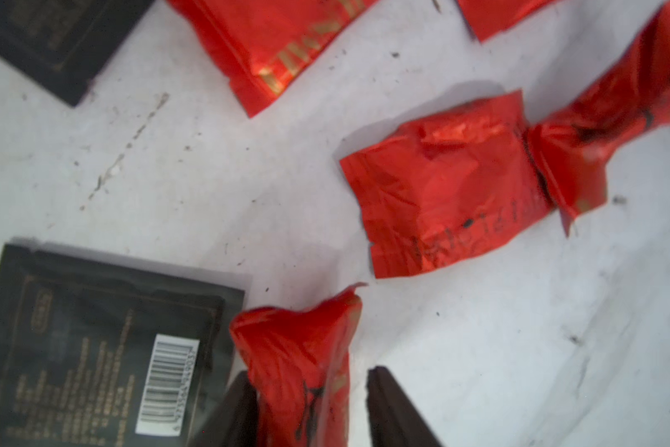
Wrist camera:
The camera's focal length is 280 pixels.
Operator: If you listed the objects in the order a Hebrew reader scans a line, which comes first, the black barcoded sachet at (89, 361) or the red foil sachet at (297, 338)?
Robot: the red foil sachet
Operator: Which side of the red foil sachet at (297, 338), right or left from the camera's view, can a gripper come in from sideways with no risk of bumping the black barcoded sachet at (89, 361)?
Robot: right
